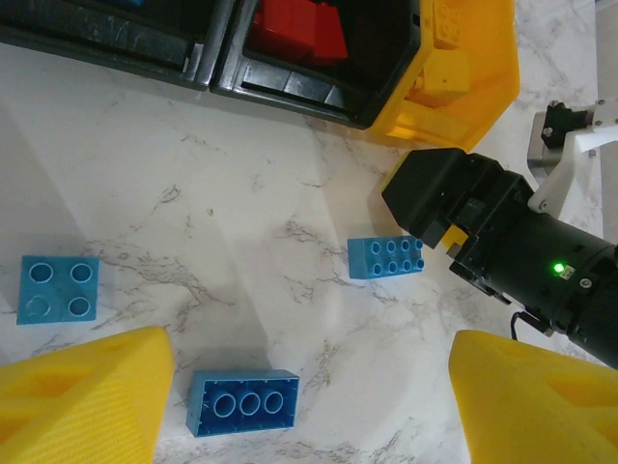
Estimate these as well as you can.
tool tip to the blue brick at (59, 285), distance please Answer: 144 mm
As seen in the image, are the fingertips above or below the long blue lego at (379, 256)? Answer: below
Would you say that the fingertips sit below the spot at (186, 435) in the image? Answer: no
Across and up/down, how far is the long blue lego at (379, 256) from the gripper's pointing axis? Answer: 50 mm right, 87 mm down
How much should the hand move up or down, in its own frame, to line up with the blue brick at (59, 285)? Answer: 37 mm down
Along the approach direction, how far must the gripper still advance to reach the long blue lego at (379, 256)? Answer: 174 mm
